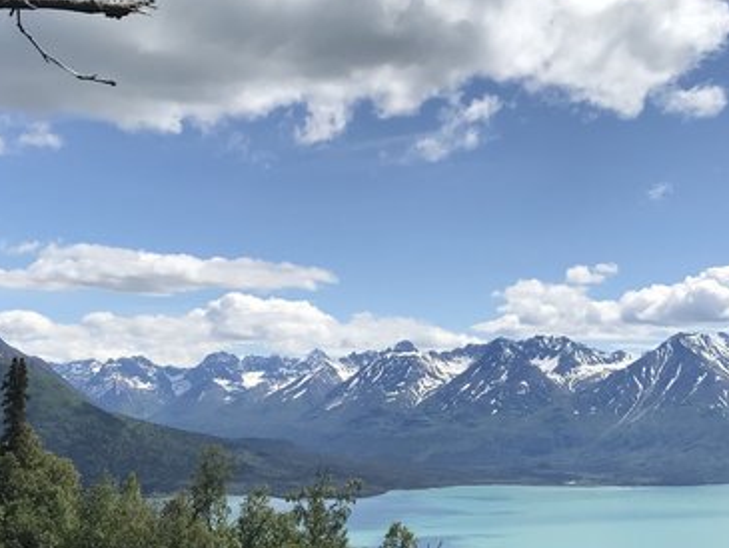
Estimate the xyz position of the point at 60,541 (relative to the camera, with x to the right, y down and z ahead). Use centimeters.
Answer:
(-2036, 1826, 6392)

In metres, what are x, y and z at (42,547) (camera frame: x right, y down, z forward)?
(-21.22, 18.36, 62.96)

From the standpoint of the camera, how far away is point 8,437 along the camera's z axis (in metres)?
67.2

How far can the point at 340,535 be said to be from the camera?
257 ft

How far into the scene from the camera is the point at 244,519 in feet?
245

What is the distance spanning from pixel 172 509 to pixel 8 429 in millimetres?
13493

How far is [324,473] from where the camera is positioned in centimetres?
7619

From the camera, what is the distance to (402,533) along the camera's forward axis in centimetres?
7484

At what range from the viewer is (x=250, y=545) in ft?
234

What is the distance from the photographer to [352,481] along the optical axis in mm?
74164

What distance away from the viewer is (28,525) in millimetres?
62506

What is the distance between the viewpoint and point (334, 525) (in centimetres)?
7694

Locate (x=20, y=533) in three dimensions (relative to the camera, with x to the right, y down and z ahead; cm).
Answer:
(-2240, 1724, 6251)
